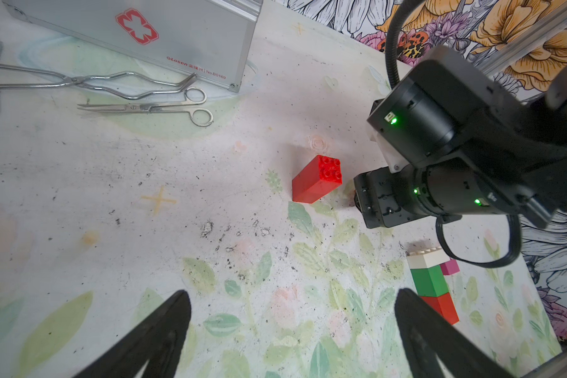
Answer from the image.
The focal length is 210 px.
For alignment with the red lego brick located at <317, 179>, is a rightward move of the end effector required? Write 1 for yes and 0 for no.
1
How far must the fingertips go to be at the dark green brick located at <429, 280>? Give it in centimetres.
32.2 centimeters
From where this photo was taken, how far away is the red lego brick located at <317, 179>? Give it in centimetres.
24.6 centimeters
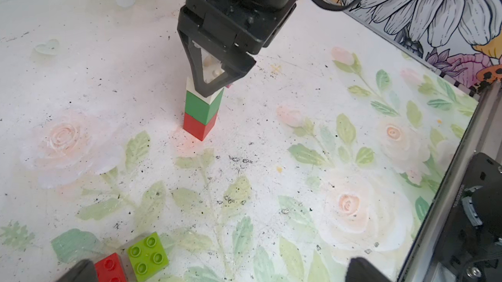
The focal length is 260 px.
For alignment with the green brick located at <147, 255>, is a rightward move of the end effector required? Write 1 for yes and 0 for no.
0
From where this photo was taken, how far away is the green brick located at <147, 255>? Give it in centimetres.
24.5 centimeters
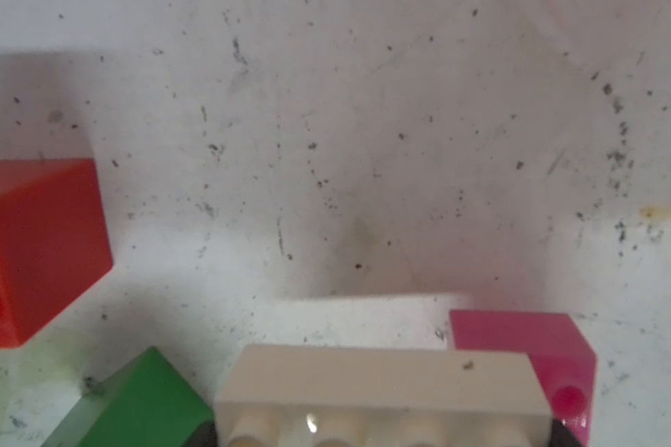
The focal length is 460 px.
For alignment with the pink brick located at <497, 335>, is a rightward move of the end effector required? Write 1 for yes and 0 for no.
1
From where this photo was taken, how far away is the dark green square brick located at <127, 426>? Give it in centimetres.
12.4 centimeters
